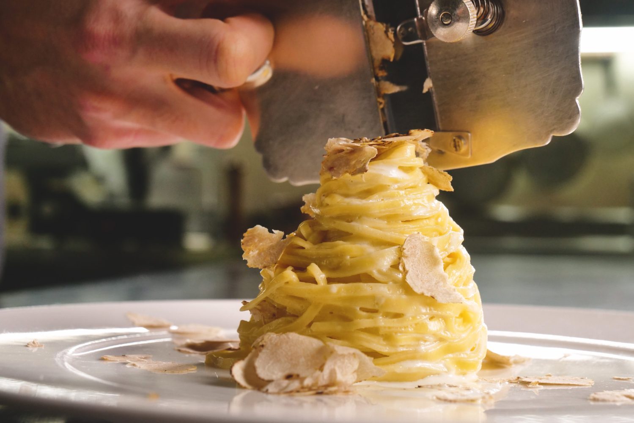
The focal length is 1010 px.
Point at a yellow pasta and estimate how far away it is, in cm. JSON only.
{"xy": [371, 276], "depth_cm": 29.4}
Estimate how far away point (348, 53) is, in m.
0.324
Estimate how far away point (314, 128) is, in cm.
34.2
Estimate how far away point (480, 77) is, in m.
0.306
